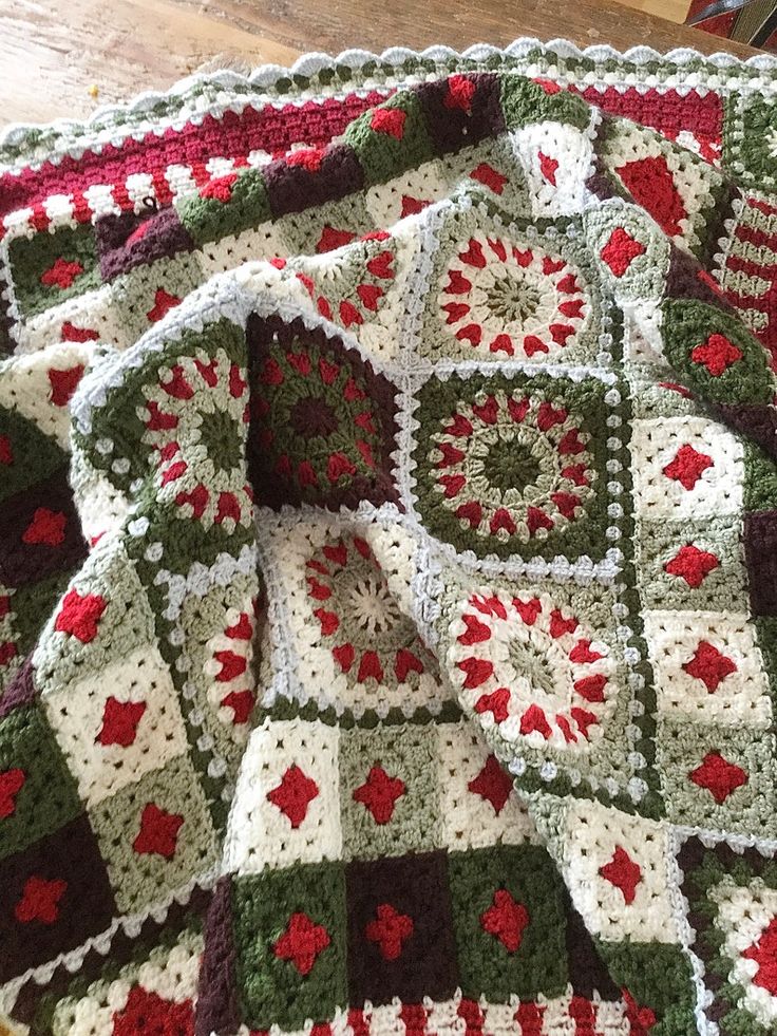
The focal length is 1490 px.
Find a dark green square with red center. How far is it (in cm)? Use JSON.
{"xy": [289, 945], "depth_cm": 85.9}
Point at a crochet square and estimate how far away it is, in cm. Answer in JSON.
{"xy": [518, 465], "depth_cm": 100.8}
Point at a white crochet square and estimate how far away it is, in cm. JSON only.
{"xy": [117, 723], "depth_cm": 88.3}
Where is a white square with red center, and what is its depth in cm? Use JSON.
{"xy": [286, 798], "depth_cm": 88.7}
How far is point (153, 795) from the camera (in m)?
0.89
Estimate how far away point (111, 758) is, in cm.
88.3
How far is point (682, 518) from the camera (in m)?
0.99
